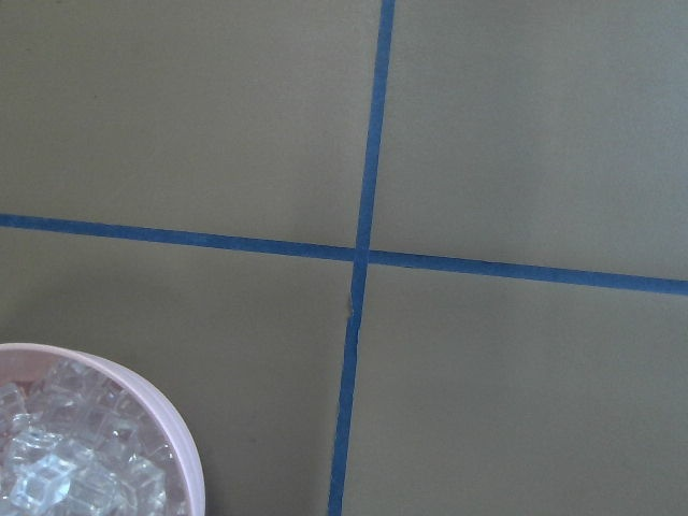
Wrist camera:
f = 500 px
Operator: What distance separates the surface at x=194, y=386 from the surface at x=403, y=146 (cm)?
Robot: around 23.3 centimeters
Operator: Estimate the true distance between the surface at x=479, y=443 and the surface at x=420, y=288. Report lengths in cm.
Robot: around 11.5 centimeters
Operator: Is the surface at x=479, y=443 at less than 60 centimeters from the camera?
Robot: yep
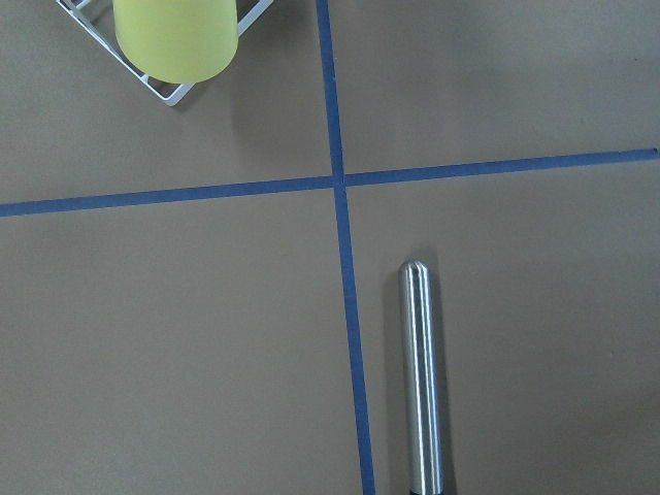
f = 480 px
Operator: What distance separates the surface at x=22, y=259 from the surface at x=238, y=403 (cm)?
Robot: around 20.6 centimeters
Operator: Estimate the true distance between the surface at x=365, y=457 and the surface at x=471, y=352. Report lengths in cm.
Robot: around 11.8 centimeters
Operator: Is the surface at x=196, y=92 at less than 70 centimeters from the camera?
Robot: yep
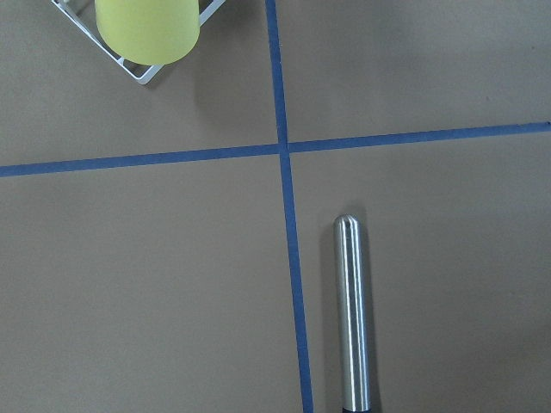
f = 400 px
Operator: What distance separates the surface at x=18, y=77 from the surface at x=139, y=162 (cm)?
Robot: around 14.3 centimeters
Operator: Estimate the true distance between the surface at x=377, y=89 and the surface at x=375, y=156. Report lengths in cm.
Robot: around 6.5 centimeters
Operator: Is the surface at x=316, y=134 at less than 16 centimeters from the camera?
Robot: nope
